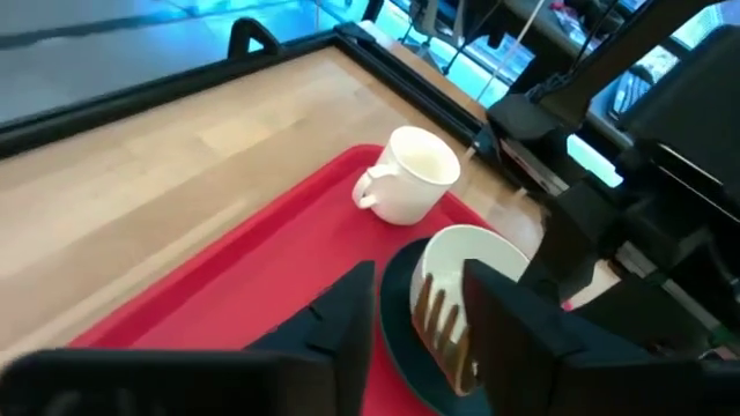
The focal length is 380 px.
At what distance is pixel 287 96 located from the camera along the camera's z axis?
0.532m

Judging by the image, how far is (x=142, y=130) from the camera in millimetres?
394

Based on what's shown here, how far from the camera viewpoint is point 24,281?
27.3 centimetres

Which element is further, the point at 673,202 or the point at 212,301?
the point at 212,301

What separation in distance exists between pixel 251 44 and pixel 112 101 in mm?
244

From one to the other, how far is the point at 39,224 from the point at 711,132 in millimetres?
419

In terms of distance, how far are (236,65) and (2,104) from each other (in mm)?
1392

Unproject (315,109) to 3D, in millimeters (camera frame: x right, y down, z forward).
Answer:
(-85, -148, 541)

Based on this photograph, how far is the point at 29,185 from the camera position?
313 mm

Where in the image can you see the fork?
(445, 329)

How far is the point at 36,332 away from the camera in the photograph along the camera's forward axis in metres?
0.258

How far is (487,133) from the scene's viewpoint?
0.659 meters

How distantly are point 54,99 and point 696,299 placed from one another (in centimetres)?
189.7

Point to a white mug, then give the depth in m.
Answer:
[407,190], 0.405 m

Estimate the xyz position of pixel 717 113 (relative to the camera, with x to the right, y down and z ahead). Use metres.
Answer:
(0.107, -0.030, 0.115)

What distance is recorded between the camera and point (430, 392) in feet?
1.057

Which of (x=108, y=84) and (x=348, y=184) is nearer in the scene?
(x=348, y=184)

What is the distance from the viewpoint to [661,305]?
0.141m

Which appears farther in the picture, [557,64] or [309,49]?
[557,64]
